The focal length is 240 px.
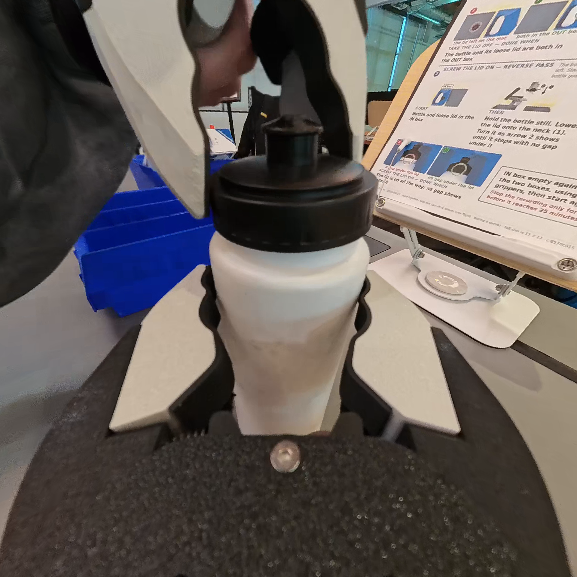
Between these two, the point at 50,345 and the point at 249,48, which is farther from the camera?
the point at 50,345

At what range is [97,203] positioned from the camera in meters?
0.153

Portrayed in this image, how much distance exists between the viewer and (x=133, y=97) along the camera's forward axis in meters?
0.070

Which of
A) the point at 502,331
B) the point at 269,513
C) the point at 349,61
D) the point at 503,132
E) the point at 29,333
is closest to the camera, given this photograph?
the point at 269,513

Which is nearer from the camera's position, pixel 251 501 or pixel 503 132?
pixel 251 501

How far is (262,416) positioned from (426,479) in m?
0.112

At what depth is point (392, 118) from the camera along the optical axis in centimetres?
34.6

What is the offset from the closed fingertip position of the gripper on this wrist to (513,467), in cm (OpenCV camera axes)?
(4.8, 4.8, -9.1)

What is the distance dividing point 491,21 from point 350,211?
412 millimetres

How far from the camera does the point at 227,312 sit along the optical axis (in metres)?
0.108

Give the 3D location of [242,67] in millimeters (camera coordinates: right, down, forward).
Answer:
(-25, -121, 133)

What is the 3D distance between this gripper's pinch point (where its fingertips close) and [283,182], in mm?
73

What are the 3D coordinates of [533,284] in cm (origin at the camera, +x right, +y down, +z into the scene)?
(149.3, -2.7, 147.3)

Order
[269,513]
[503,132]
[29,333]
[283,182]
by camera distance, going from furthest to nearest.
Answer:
[29,333] → [503,132] → [283,182] → [269,513]

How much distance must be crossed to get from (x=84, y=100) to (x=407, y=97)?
0.381 meters

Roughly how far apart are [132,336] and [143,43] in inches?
3.39

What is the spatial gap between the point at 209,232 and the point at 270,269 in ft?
0.878

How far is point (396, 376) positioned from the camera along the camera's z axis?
0.070 meters

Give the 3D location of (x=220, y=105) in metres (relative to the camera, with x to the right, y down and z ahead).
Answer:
(-1.216, -3.287, 4.345)

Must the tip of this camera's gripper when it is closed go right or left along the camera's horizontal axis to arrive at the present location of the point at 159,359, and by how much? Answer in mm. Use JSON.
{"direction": "left", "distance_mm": 39}

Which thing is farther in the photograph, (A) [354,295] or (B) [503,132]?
(B) [503,132]

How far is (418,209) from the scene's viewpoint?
0.975 feet

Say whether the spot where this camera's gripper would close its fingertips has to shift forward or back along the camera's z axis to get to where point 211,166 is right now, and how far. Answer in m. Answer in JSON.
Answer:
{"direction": "forward", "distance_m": 0.574}

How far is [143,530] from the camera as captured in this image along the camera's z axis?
0.040 metres

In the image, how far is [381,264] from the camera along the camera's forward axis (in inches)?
17.66

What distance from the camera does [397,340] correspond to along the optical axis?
0.082m

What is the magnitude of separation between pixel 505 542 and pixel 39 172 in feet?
0.698
